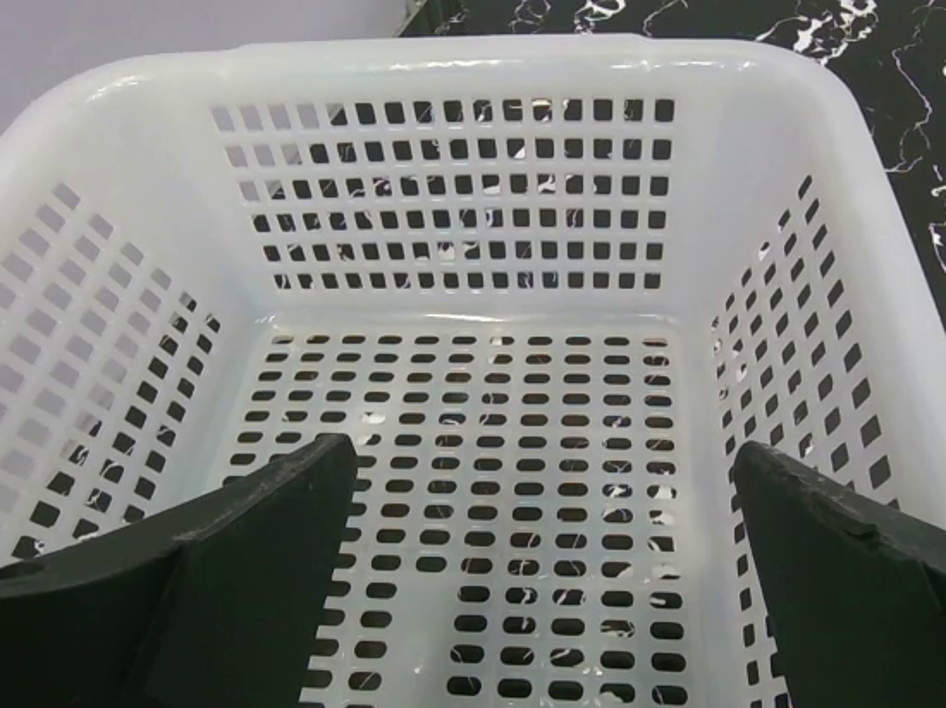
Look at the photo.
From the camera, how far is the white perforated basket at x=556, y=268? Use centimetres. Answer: 27.3
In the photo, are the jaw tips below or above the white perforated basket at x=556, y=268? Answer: Below
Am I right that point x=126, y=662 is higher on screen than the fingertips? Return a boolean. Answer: False
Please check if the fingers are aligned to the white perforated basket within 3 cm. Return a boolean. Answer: False
